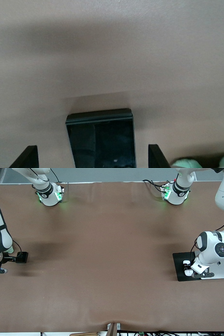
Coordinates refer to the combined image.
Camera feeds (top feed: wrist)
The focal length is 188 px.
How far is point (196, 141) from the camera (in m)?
0.225
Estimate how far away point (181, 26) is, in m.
0.181
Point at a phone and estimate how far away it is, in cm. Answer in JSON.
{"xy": [101, 143], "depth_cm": 21.1}
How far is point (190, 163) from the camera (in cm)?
22.5
